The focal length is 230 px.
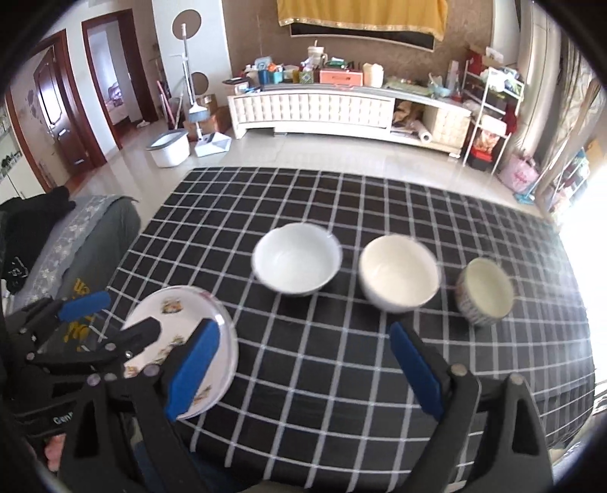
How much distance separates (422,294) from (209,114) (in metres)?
1.852

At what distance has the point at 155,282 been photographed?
1.158 feet

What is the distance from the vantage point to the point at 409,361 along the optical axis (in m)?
0.089

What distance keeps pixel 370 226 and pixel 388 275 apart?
0.386 ft

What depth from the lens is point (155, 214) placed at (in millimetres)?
462

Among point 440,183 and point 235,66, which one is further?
point 235,66

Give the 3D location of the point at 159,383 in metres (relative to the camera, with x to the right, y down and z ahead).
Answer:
(-0.054, 0.047, 0.065)

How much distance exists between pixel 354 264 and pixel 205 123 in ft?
5.753

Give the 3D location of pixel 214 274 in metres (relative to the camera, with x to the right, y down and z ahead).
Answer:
(-0.146, 0.028, 0.360)

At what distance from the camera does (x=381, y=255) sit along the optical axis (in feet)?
1.046

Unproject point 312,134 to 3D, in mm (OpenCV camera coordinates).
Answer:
(59, -915, 1561)

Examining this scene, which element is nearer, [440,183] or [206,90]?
[440,183]

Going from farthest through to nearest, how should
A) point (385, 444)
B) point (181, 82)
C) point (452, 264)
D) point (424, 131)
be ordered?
point (181, 82)
point (424, 131)
point (452, 264)
point (385, 444)

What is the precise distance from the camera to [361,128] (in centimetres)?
140.5

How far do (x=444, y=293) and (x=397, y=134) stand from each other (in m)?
1.481

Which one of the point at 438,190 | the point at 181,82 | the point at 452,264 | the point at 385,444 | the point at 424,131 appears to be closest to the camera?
the point at 385,444

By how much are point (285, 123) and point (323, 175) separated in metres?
1.248

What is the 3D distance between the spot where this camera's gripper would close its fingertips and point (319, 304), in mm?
198

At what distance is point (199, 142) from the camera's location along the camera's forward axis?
4.813 feet

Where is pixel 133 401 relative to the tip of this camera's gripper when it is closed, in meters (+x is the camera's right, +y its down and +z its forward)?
(-0.060, 0.013, -0.078)

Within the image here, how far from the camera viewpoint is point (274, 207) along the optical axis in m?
0.447

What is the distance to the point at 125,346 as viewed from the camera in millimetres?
99

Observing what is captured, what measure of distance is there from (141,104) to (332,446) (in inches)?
161.25

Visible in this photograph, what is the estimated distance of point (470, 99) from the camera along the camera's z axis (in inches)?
41.95

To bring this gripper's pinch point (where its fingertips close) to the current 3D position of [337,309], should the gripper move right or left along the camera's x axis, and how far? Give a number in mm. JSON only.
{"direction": "right", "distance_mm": 46}

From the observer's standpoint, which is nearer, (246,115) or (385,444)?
(385,444)

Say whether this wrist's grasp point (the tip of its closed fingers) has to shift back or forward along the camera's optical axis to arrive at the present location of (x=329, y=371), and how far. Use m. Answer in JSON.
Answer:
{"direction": "forward", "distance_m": 0.137}
